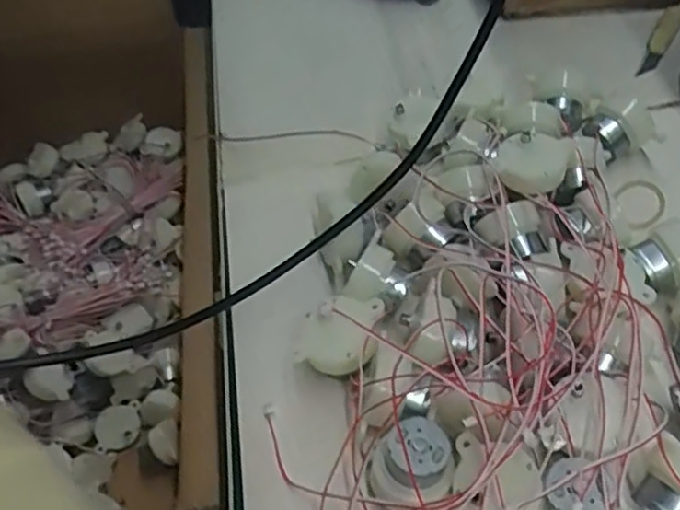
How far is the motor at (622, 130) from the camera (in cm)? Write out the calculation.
Endpoints: (601, 150), (649, 109)
Actual span ~ 3.3 cm
Apparent span = sqrt((649 - 601)**2 + (150 - 109)**2) = 63 px
Focal length ~ 680 px
Depth = focal length * actual span / apparent span = 680 * 3.3 / 63 = 35.6 cm
